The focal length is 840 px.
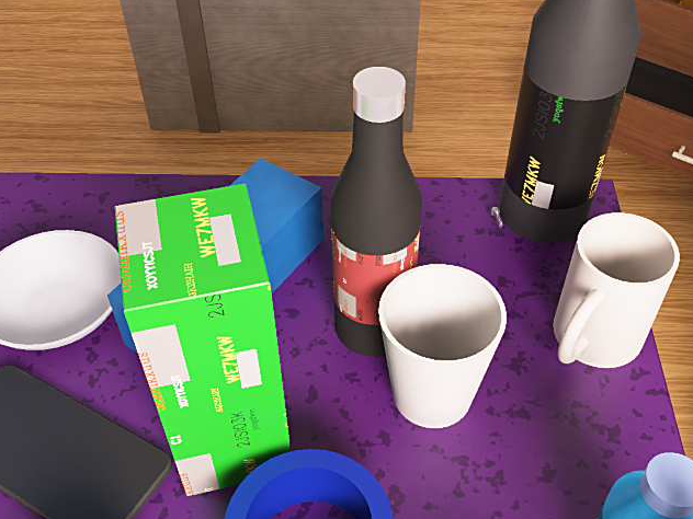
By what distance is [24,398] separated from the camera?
60.2cm

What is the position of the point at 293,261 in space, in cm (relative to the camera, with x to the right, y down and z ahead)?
(-4.3, 0.1, 68.2)

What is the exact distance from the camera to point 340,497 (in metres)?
0.542

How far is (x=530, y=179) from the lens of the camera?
26.19 inches

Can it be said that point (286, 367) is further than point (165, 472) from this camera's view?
Yes

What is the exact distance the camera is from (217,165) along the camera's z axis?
203.7 centimetres

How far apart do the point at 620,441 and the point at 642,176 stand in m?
1.538

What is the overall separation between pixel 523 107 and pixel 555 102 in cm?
3.5

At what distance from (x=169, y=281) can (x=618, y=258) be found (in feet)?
1.180

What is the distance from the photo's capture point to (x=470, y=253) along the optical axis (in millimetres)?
701

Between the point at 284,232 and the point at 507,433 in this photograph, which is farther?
the point at 284,232

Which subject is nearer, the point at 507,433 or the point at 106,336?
the point at 507,433

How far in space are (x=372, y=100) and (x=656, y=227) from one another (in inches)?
9.59

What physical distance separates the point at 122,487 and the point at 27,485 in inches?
2.49

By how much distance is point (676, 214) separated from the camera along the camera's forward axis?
191.4 cm

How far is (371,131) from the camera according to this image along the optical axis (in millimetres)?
489

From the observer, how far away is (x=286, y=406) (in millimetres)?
605

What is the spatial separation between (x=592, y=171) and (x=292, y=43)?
4.498 ft

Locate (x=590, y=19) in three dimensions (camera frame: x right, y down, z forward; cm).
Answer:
(16.2, -16.0, 55.8)

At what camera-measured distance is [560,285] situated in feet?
2.222

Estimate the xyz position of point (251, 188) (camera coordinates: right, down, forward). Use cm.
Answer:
(-7.6, -5.6, 66.7)
